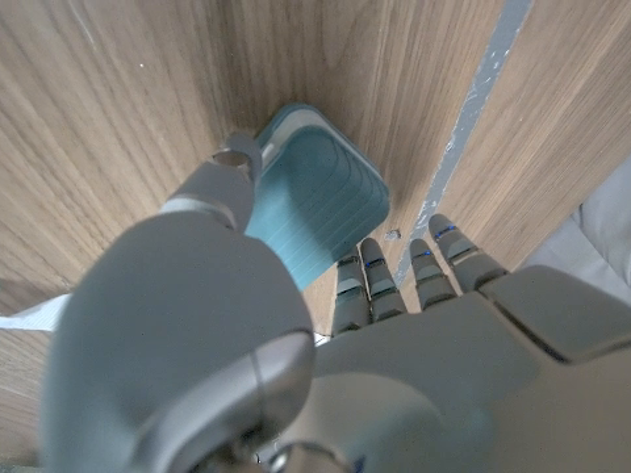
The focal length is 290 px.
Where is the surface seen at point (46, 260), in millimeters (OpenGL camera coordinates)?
(-149, -13, -184)

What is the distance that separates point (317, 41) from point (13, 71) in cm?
11.2

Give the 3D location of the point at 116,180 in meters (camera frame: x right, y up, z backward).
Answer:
(-0.097, 0.025, -0.160)

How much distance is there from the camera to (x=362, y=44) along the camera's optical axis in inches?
5.55

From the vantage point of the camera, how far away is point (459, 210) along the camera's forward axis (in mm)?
274

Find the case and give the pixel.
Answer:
[318, 184]

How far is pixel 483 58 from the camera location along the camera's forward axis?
16.3cm

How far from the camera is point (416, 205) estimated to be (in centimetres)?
24.6

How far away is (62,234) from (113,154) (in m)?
0.059

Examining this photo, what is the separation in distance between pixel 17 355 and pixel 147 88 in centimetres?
22.5

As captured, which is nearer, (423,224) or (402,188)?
(402,188)

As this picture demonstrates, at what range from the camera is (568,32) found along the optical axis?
0.164 metres

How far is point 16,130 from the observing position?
0.133 metres

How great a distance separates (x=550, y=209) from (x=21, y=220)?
467mm

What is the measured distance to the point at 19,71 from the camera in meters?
0.120

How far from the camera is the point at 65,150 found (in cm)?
14.3

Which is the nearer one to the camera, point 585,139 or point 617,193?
point 585,139

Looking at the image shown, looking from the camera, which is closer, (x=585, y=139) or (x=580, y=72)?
(x=580, y=72)
